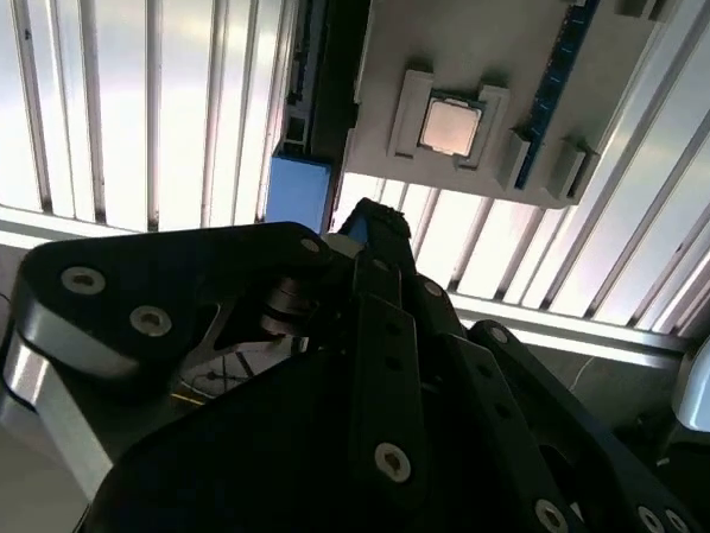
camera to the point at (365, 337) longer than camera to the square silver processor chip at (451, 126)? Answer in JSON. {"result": false}
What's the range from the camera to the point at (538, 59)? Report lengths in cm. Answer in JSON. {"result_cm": 28.1}
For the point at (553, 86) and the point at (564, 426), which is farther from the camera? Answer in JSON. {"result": "point at (553, 86)"}
